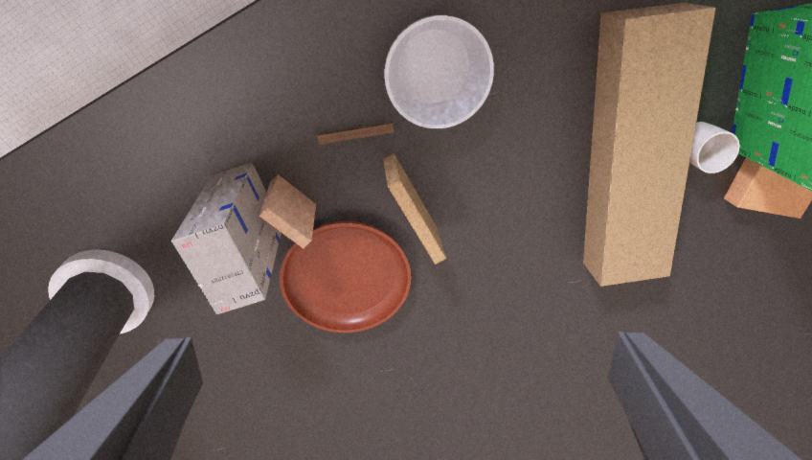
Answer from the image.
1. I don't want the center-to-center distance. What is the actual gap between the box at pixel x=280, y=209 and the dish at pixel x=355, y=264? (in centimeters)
1.1 cm
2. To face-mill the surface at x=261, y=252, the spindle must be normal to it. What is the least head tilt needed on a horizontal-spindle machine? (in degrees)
0°
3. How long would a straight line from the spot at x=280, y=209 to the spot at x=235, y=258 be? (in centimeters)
6.9 cm
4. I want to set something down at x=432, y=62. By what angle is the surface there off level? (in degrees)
0°
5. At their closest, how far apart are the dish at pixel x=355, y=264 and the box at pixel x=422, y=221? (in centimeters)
2.7 cm
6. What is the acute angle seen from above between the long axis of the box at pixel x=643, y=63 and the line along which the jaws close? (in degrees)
84°
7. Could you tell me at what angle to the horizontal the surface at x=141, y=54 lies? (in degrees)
0°
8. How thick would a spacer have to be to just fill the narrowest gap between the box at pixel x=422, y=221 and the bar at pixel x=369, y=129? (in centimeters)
2.2 cm
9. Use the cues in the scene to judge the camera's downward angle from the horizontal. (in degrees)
61°
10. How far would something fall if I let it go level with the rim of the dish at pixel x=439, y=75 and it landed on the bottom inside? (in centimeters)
3.2 cm
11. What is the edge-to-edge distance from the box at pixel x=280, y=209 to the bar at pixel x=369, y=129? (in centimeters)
4.9 cm
